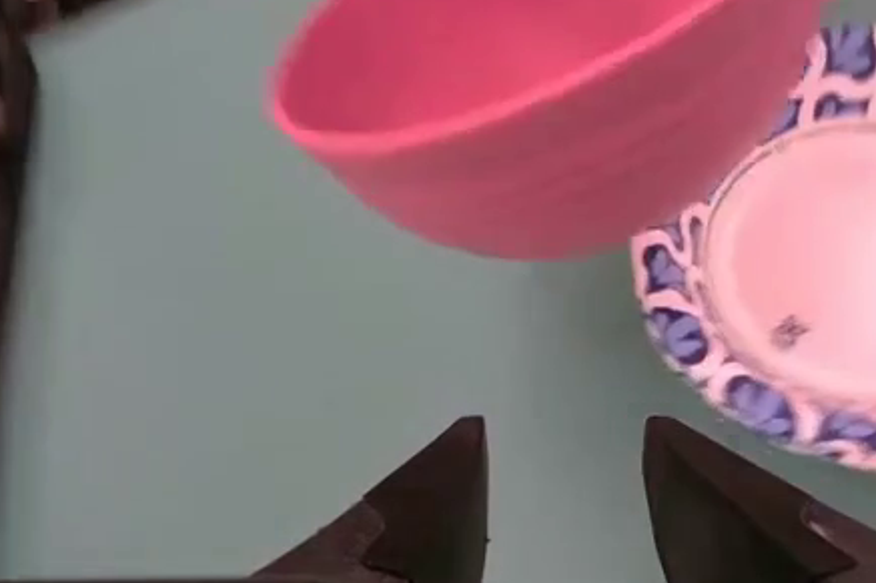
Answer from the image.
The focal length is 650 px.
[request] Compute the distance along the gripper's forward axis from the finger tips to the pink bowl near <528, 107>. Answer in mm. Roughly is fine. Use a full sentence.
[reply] The axial distance from the jaws to the pink bowl near <528, 107> is 45 millimeters.
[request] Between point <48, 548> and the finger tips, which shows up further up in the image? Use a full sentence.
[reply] In the image, the finger tips appear further up.
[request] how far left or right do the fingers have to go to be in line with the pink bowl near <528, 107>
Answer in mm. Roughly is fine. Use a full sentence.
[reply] The lateral shift required before the jaws line up with the pink bowl near <528, 107> is 6 millimeters left.
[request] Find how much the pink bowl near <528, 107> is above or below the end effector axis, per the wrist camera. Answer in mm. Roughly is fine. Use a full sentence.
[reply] Measured in the wrist cam image, the pink bowl near <528, 107>'s vertical distance from the end effector's aim line is 54 millimeters up.
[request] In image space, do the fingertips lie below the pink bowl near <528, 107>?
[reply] Yes.
